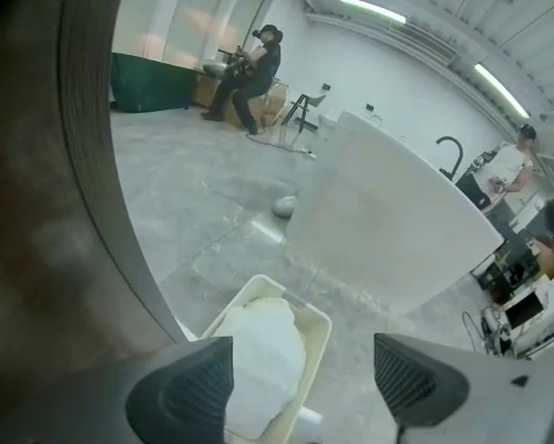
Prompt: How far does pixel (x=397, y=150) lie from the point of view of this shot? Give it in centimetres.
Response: 44.3 cm.

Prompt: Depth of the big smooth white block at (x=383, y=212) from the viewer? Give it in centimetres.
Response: 53.9 cm.

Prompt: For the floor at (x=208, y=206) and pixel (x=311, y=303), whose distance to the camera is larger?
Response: The floor at (x=208, y=206).

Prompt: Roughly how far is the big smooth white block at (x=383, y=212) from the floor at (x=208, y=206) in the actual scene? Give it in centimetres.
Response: 74.4 cm.

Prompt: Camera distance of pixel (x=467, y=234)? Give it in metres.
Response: 0.399 m.

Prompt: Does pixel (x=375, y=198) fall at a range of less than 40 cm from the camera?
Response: No.

